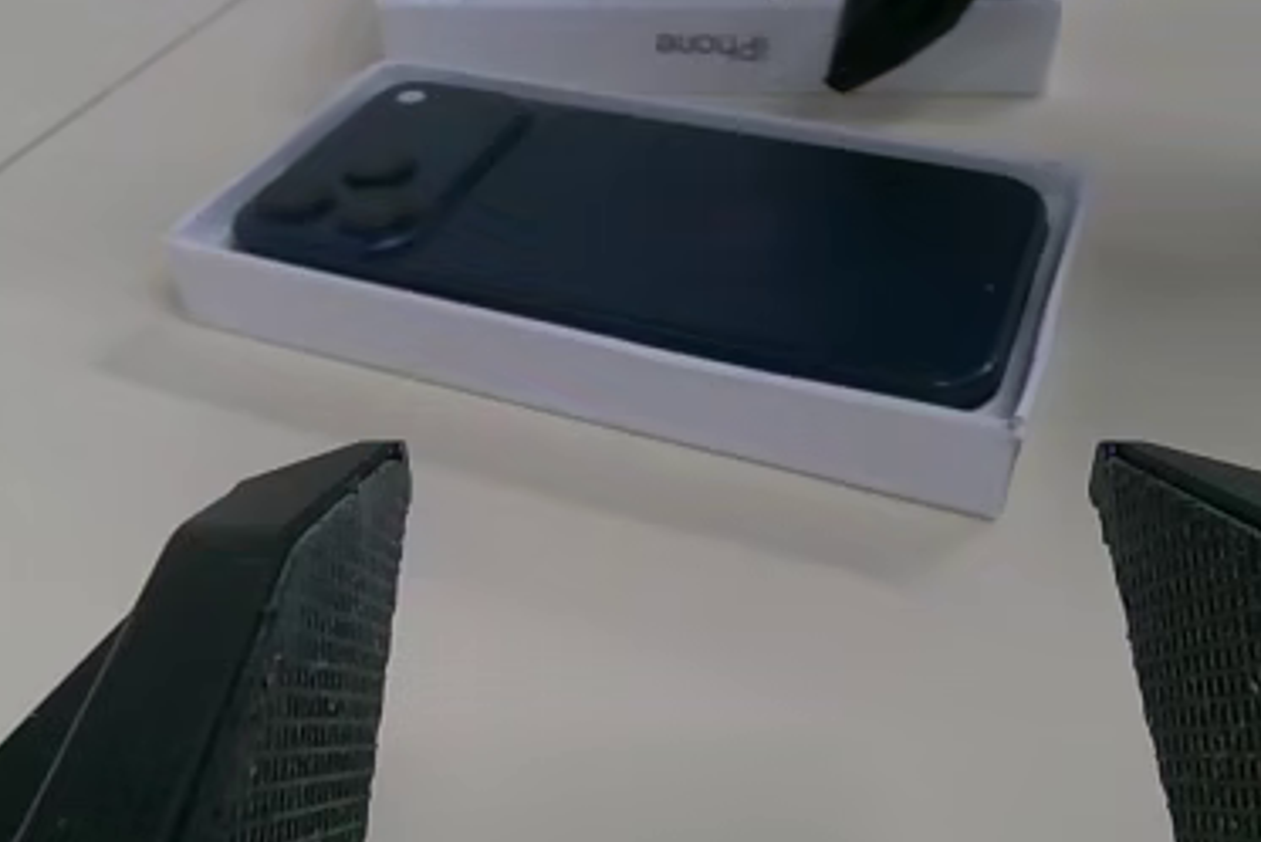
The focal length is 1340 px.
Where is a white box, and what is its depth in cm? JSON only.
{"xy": [934, 454], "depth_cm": 22.6}
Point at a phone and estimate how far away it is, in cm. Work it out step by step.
Position in the image: (414, 184)
Endpoints: (285, 169), (1025, 299)
Apparent size = √((1025 - 285)² + (299 - 169)²) = 751 px
True size ≈ 15.5 cm
Distance from the camera = focal length × true size / apparent size = 1340 × 15.5 / 751 = 27.7 cm
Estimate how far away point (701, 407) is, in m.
0.240
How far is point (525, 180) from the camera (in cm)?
28.3
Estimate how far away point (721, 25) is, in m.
0.354
